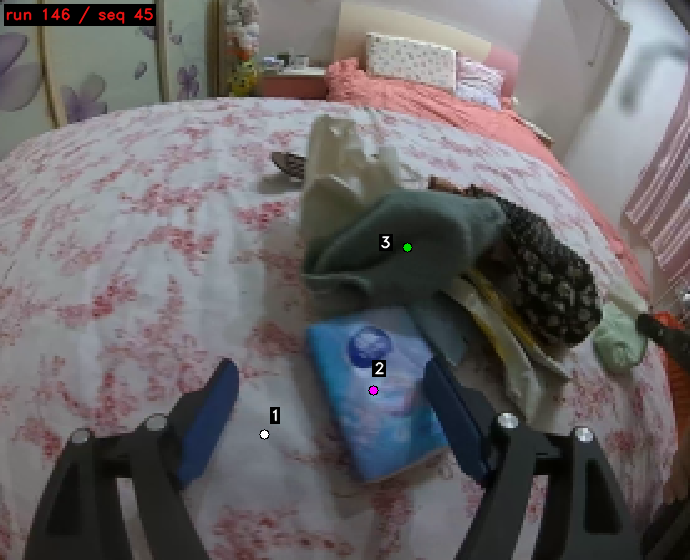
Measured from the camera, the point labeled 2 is 118 millimetres away.
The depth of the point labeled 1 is 114 millimetres.
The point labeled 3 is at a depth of 136 millimetres.
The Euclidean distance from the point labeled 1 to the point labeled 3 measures 108 millimetres.
